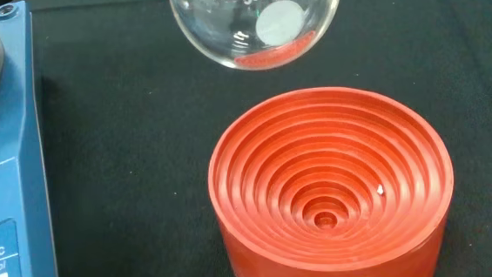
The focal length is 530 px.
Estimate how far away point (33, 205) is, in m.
0.223
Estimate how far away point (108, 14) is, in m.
0.421
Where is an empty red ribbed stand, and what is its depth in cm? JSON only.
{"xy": [331, 197], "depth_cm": 24.8}
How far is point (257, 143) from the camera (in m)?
0.243
